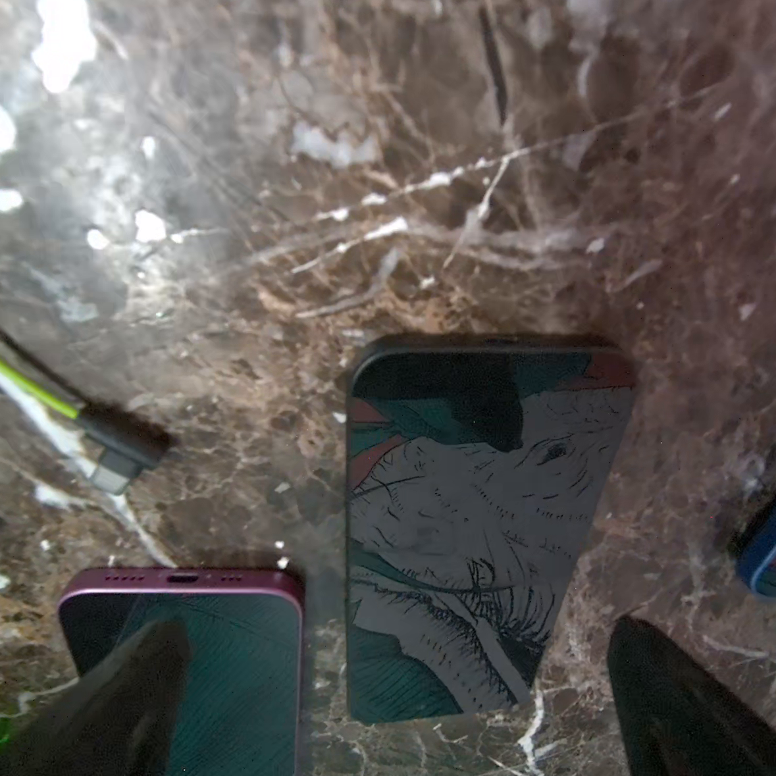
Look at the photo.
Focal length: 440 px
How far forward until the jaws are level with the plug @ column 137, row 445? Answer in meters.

0.025 m.

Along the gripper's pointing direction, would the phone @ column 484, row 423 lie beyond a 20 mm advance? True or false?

True.

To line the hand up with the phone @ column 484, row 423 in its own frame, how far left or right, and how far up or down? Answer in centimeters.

Right 2.2 cm, up 3.2 cm.

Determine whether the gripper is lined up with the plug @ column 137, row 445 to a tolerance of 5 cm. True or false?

False.

